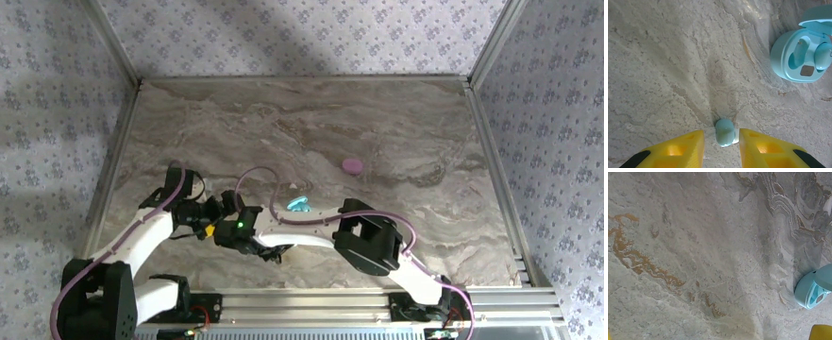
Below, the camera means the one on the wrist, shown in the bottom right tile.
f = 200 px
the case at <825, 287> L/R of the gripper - Right
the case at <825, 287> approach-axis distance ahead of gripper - 9 cm
